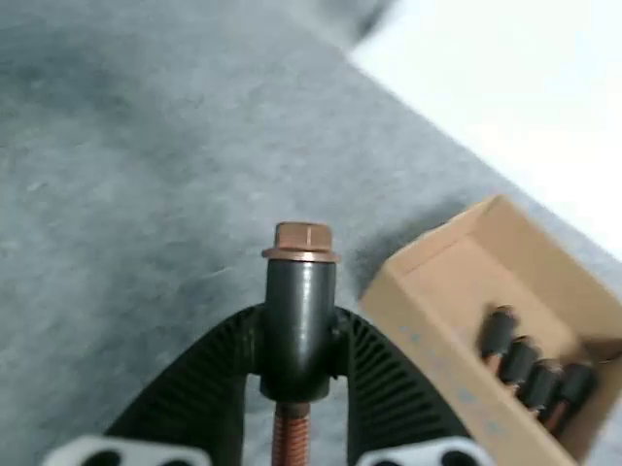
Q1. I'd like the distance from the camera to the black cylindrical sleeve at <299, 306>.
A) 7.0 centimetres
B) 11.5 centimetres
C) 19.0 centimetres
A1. B

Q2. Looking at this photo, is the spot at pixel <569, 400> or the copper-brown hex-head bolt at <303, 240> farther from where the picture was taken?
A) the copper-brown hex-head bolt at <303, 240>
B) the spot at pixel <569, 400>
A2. B

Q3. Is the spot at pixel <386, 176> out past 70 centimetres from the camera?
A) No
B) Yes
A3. A

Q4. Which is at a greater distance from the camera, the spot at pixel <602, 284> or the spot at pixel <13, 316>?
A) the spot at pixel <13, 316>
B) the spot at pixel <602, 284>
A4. B

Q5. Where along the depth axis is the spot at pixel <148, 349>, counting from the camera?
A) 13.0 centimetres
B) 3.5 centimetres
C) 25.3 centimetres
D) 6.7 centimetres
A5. C

